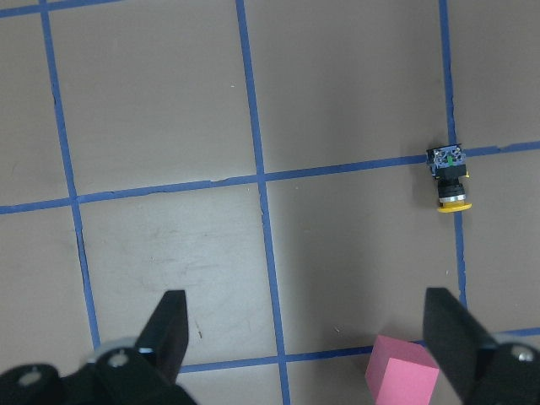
How much must you move, and which ways, to put your fingers on the pink cube @ (402, 373)? -> Right 125 millimeters; down 212 millimeters; forward 252 millimeters
